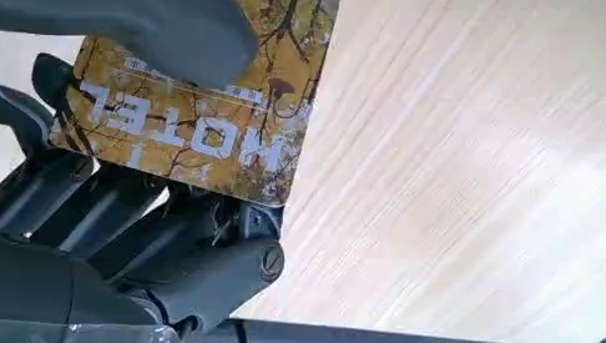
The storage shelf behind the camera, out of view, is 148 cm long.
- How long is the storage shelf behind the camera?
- The storage shelf is 148 cm long.
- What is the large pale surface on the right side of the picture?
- It is a light surface with a wood-grain look.
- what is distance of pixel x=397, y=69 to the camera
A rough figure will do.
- 10 in
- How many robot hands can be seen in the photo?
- One robot hand.
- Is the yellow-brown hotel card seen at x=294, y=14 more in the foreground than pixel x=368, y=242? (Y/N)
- Y
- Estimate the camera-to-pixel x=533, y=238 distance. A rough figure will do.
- 16 in
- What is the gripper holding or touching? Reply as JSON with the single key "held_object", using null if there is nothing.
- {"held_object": "card"}
